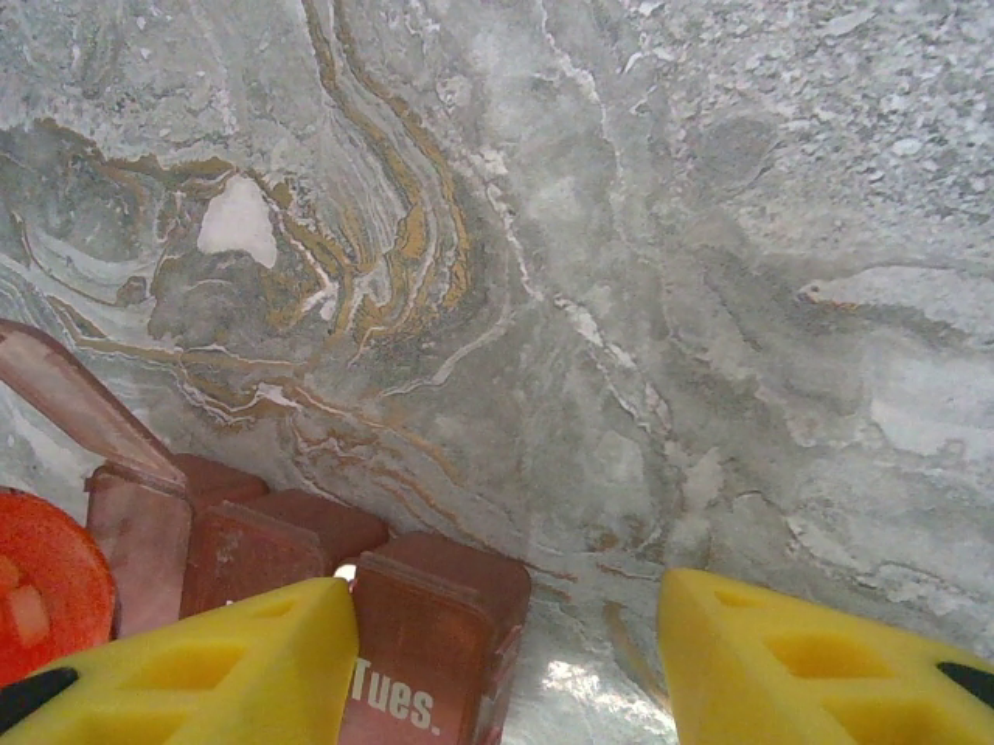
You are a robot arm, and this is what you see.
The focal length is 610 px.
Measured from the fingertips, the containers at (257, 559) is 43 mm away.
